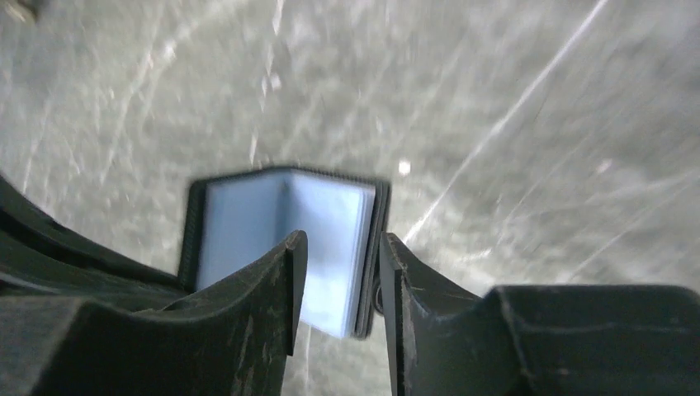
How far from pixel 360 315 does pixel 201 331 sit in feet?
0.63

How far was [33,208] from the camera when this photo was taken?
0.510 feet

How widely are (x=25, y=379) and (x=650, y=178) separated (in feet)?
0.67

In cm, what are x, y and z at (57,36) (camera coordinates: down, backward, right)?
(-17.3, -38.5, -32.5)

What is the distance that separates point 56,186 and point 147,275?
342 millimetres

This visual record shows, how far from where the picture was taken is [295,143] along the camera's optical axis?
0.25 m

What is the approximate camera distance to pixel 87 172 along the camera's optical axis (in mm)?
377

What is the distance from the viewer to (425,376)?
6.2cm

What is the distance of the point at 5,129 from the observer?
1.518ft

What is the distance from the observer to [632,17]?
0.16 m

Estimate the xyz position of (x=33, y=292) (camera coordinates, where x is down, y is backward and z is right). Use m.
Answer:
(0.035, -0.129, -0.118)

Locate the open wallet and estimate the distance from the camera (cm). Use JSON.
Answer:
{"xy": [248, 223], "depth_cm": 21.1}

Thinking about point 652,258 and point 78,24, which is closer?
point 652,258

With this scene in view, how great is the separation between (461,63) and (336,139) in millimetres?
87

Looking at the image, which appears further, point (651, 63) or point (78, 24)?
point (78, 24)

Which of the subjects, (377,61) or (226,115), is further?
(226,115)

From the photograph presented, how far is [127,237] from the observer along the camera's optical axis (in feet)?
1.15

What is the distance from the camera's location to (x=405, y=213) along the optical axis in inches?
8.38
